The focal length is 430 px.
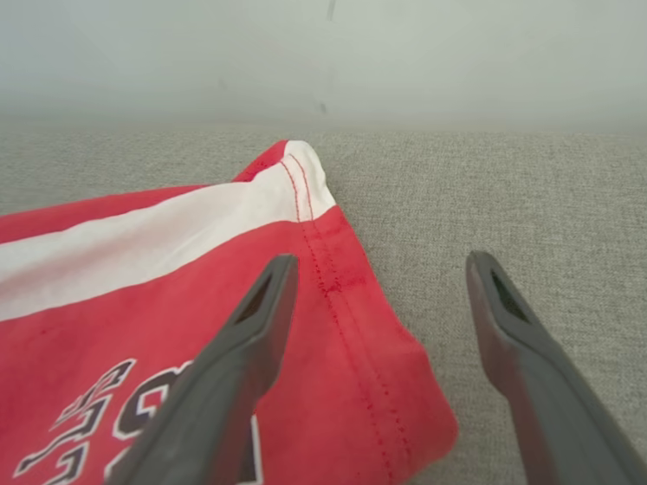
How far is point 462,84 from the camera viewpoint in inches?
12.34

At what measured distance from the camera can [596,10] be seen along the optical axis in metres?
0.245

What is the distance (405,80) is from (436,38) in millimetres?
40

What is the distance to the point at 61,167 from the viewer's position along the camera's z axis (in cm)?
25.3

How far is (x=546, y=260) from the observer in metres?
0.130

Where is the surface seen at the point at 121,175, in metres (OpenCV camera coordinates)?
(-0.099, -0.033, 0.233)

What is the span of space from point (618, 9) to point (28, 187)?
1.159ft

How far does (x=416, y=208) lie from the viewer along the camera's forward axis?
16.2 centimetres

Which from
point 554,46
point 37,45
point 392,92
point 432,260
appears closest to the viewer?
point 432,260

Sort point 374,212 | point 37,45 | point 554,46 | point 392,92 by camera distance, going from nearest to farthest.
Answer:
point 374,212
point 554,46
point 392,92
point 37,45

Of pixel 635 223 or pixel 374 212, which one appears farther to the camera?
pixel 374 212

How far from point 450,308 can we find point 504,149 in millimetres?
85

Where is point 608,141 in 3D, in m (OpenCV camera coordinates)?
(0.117, -0.042, 0.161)

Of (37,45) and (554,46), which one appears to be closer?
(554,46)

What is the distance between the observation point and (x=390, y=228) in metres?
0.158

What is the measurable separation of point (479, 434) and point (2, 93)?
558 millimetres

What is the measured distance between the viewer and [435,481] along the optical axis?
0.339ft

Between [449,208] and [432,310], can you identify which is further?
[449,208]

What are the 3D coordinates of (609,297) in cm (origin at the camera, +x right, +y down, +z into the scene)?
(8.5, 1.6, 11.5)

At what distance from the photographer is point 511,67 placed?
292 millimetres

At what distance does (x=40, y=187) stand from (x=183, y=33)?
183mm

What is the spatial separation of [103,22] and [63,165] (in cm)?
18.4

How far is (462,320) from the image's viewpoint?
0.410 feet
